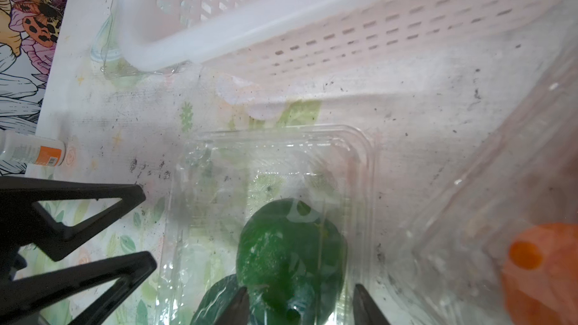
<question>Looking at the gripper, is the container near [269, 28] off to its left or its right?
a. left
b. right</question>
<answer>a. left</answer>
<question>tcp to the container near [269, 28] along the approach axis, how far
a. 0.028 metres
b. 0.066 metres
c. 0.043 metres</question>
<answer>c. 0.043 metres</answer>
